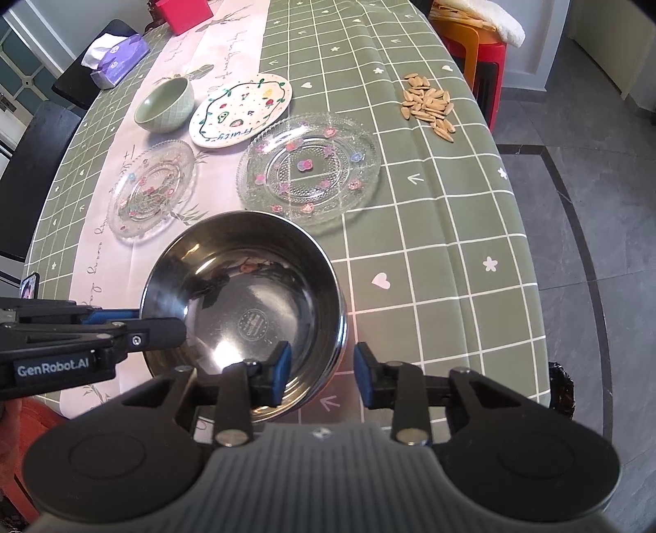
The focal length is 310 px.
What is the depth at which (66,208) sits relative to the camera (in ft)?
1.342

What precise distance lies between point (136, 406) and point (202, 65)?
61.6 cm

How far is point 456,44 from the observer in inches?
27.49

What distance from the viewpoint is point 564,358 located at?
31.87 inches

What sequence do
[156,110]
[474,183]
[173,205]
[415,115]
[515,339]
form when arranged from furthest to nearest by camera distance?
[156,110] → [173,205] → [415,115] → [474,183] → [515,339]

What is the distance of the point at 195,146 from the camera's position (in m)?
0.365

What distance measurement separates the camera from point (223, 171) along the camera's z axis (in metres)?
0.336

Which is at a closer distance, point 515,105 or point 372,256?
point 372,256

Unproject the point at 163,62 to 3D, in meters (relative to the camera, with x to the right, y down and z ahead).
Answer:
(-0.375, -0.499, 0.516)

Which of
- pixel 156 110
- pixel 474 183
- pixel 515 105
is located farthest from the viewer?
pixel 515 105

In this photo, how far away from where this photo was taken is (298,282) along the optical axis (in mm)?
166

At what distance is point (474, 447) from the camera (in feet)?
0.159

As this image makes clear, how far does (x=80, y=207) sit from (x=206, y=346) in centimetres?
44.8

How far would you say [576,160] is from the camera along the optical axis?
3.331ft

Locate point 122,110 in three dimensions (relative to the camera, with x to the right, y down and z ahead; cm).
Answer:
(-42.6, -35.2, 47.7)

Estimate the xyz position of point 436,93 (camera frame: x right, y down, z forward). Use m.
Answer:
(0.141, -0.229, 0.316)

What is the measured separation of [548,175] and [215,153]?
1339 millimetres

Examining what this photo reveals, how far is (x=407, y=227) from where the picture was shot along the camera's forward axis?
0.268m

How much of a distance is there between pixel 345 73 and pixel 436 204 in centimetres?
24.5

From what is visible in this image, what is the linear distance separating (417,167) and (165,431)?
11.91 inches

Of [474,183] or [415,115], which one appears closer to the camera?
[474,183]

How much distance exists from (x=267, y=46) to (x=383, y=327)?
0.513 metres

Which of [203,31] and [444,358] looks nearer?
[444,358]
